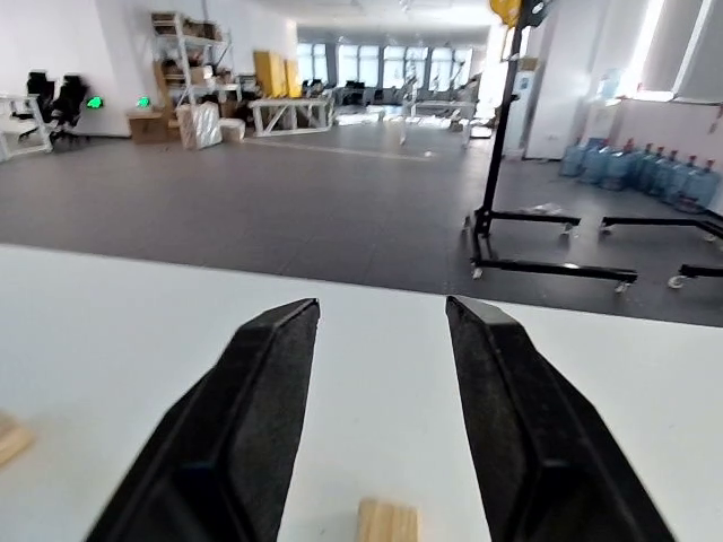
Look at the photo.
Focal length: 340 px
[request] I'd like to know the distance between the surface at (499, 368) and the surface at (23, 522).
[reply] About 29.8 centimetres, straight-line.
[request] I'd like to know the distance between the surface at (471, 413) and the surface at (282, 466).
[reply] About 4.3 centimetres, straight-line.
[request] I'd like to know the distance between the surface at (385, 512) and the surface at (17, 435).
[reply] About 26.7 centimetres, straight-line.
